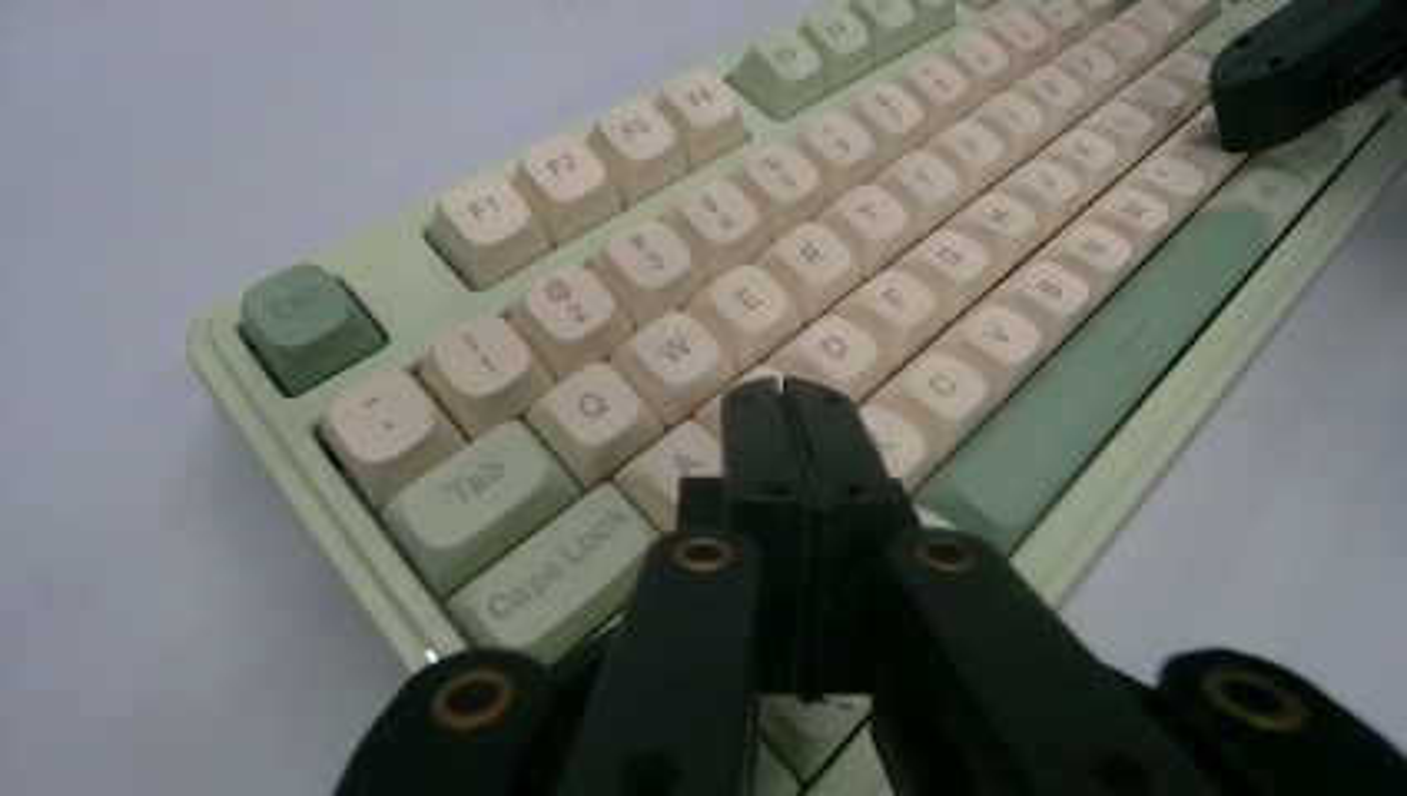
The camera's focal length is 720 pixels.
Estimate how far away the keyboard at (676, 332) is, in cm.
15.7
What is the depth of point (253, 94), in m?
0.211
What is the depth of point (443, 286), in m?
0.140
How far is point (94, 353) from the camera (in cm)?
16.0
